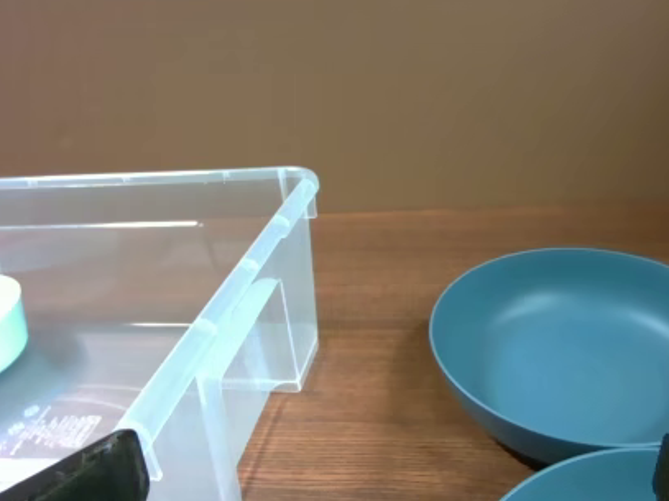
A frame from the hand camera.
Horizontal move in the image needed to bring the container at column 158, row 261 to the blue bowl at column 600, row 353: right.
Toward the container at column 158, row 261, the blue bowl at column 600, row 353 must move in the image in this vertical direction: up.
